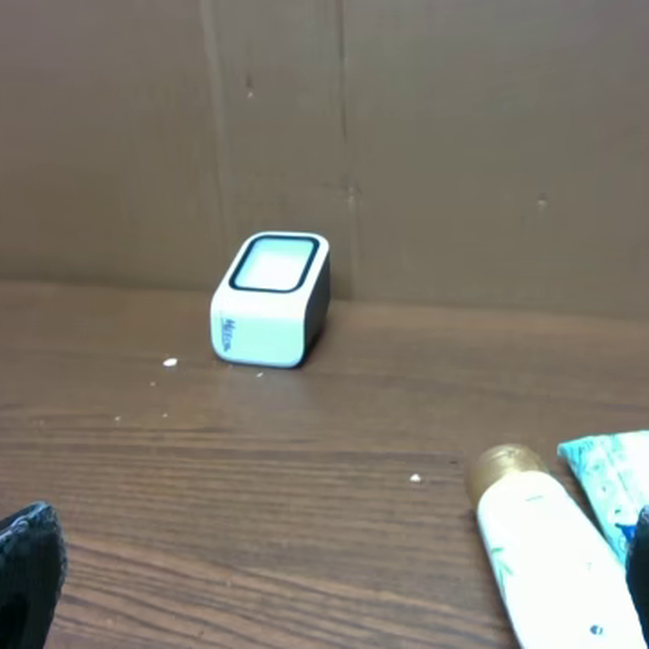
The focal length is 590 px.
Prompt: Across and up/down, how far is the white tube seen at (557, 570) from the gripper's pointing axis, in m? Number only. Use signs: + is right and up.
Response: (0.095, -0.137)

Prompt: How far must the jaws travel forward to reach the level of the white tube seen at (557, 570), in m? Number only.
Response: 0.119

